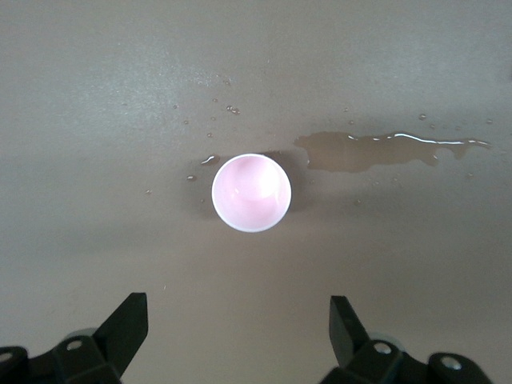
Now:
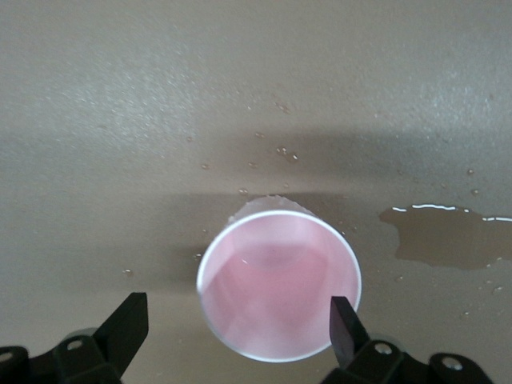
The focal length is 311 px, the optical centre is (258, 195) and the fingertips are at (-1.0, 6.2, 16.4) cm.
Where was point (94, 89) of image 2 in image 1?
[117, 83]
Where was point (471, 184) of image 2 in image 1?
[347, 117]
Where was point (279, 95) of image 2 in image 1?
[224, 75]
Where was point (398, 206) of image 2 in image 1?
[304, 134]
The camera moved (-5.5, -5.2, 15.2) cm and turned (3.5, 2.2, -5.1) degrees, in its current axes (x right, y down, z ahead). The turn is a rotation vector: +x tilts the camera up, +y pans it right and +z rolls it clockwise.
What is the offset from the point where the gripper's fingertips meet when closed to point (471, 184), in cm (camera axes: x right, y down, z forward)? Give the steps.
In image 1: (347, 117)
Lens distortion: small
Corrected for the turn = (347, 117) rotated by (-3.5, -2.2, 5.1) degrees = (339, 145)
Parallax in x = 339 − 471 = -132 px
Pixels from centre = 339 − 258 = 81 px
Depth = (focal length × move right − pixels from centre × move ahead) ÷ parallax = (311 × (-5.5) − 81 × 15.2) ÷ (-132) = (-1710.5 − 1231.2) ÷ (-132) = -2941.7 ÷ (-132) = 22.3 cm
Right of the camera ≈ 15.5 cm
Down from the camera ≈ -0.8 cm
Offset = (right, down, depth) − fingertips = (15.5, -0.8, 22.3) − (-1.0, 6.2, 16.4) = (16.5, -7.0, 5.9) cm
Would closing now pinch that exact spot? no
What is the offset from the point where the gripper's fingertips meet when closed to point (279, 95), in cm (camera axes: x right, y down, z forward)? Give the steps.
In image 1: (224, 75)
Lens distortion: small
Corrected for the turn = (224, 75) rotated by (-3.5, -2.2, 5.1) degrees = (223, 93)
Parallax in x = 223 − 279 = -56 px
Pixels from centre = 223 − 258 = -35 px
Depth = (focal length × move right − pixels from centre × move ahead) ÷ parallax = (311 × (-5.5) − (-35) × 15.2) ÷ (-56) = (-1710.5 − (-532)) ÷ (-56) = -1178.5 ÷ (-56) = 21.0 cm
Right of the camera = (x − centre x) × depth ÷ focal length = (279 − 258) × 21.0 ÷ 311 = 1.4 cm
Down from the camera = (y − centre y) × depth ÷ focal length = (95 − 195) × 21.0 ÷ 311 = -6.8 cm
Offset = (right, down, depth) − fingertips = (1.4, -6.8, 21.0) − (-1.0, 6.2, 16.4) = (2.4, -13.0, 4.6) cm
Would closing now pinch that exact spot? no
